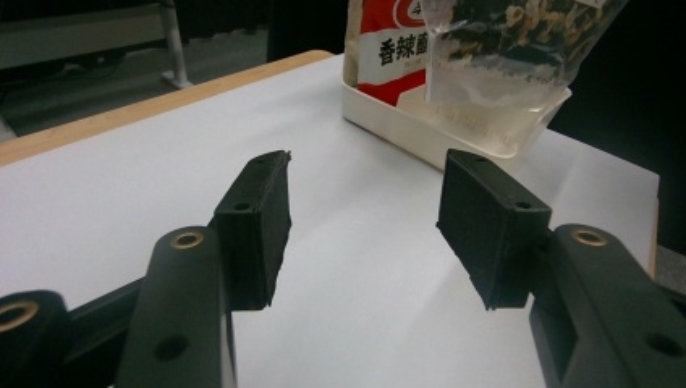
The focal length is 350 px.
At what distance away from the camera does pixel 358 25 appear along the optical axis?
38.2cm

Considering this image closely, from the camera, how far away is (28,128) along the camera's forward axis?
1421mm

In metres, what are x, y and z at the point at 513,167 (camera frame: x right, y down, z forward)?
(0.189, -0.030, 0.388)

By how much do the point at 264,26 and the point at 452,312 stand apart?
280.8 centimetres

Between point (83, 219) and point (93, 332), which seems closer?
point (93, 332)

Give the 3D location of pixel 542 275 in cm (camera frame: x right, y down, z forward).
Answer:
(4.3, 1.8, 7.5)

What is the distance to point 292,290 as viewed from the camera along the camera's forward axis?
0.847 ft

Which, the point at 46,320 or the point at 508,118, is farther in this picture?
the point at 508,118

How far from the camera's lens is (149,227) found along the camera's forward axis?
0.287 meters

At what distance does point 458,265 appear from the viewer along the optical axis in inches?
11.61

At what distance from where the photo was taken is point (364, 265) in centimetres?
28.3

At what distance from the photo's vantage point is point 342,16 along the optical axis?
1242 mm

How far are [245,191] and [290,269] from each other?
198 millimetres

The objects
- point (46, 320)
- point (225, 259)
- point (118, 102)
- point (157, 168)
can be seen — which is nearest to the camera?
point (46, 320)

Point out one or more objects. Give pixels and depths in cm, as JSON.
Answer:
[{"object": "white tub", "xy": [421, 128], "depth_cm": 37.7}, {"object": "red printed packet", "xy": [397, 49], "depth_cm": 39.1}]

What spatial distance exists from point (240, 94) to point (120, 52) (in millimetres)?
1907

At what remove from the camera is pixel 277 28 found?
141.3 centimetres

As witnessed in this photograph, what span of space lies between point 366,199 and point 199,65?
206.6 cm
